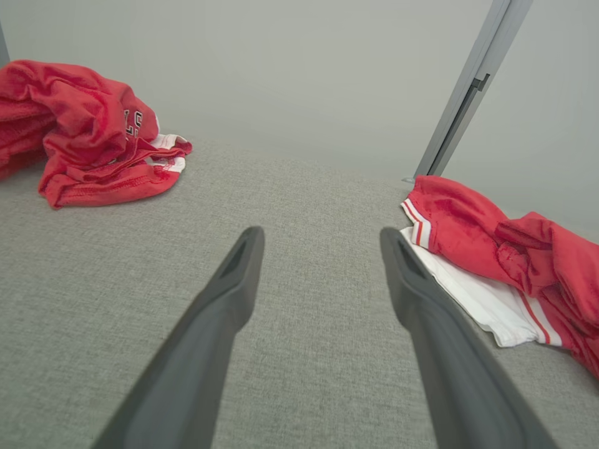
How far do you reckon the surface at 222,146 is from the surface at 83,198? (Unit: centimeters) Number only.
19.0
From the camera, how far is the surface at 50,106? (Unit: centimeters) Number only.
23.6
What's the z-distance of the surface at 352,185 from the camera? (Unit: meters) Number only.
0.383
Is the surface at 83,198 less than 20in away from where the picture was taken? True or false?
True.
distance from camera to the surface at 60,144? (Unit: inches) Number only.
10.2
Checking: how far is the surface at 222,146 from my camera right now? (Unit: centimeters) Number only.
41.7
